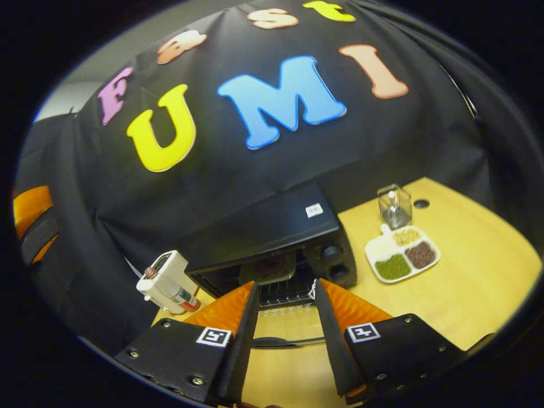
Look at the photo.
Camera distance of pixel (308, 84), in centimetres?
around 42.8 cm

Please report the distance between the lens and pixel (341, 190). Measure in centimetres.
around 57.9 cm

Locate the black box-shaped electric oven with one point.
(280, 238)

